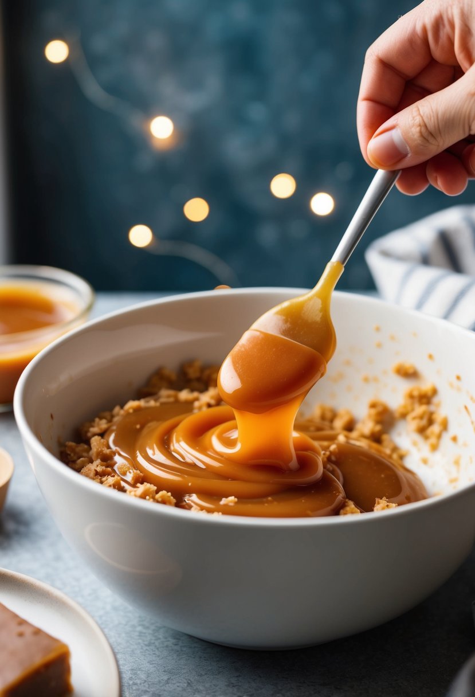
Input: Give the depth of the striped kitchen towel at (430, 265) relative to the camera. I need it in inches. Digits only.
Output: 25.0
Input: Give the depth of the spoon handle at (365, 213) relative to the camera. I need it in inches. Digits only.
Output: 18.2
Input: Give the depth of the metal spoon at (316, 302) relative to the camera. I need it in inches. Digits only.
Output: 18.3
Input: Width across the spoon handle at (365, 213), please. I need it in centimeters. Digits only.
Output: 0.8
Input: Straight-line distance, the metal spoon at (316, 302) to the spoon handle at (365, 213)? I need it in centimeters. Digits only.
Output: 4.1
